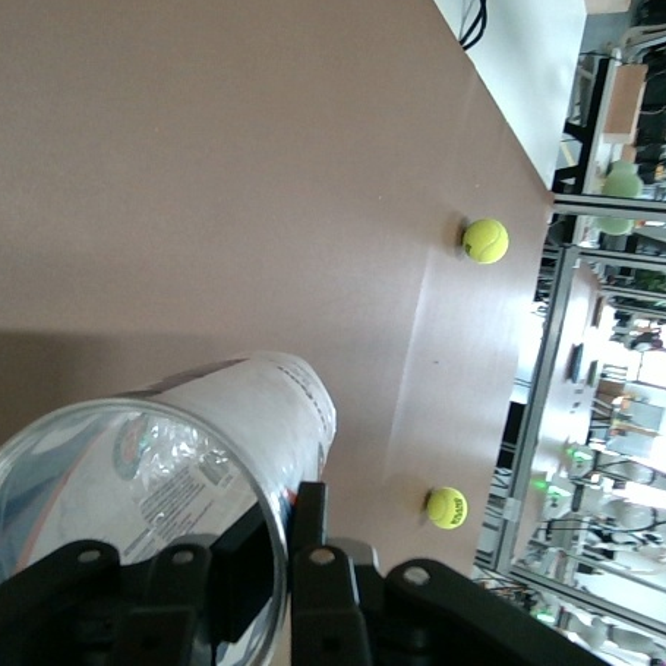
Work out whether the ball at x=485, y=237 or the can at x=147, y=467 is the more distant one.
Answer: The ball.
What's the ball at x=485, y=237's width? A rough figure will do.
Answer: 7 centimeters.
